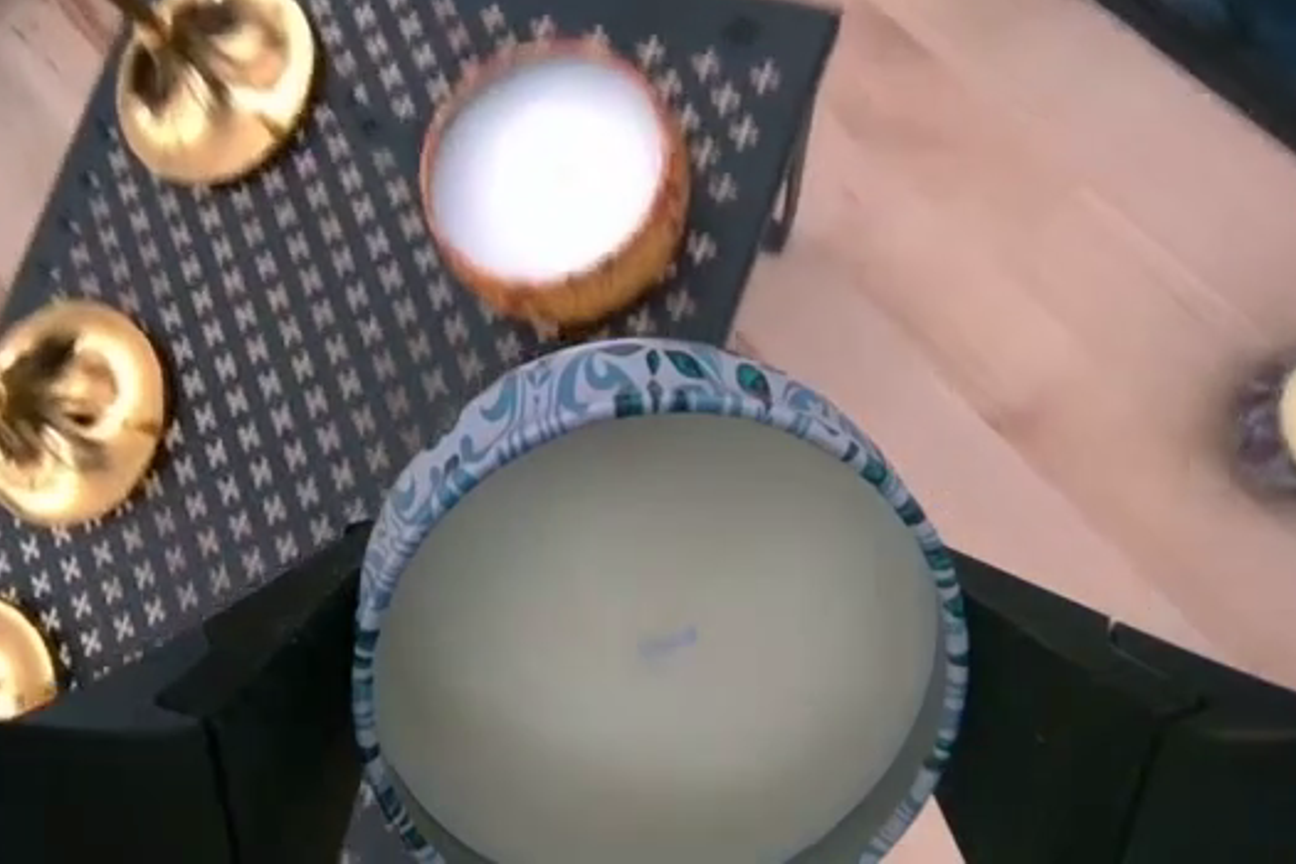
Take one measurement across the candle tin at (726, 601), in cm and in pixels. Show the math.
Actual size: about 6.0 cm
Edge pixels: (359, 601), (961, 601)
Apparent size = 961 - 359 = 602 px
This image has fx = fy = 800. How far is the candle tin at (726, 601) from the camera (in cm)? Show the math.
Distance = focal length * actual size / apparent size = 800 * 6.0 / 602 = 8.0 cm
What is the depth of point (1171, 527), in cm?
29.3
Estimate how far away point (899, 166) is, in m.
0.33
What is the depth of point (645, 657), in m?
0.08
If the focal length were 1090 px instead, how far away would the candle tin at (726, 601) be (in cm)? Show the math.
Distance = focal length * actual size / apparent size = 1090 * 6.0 / 602 = 10.9 cm
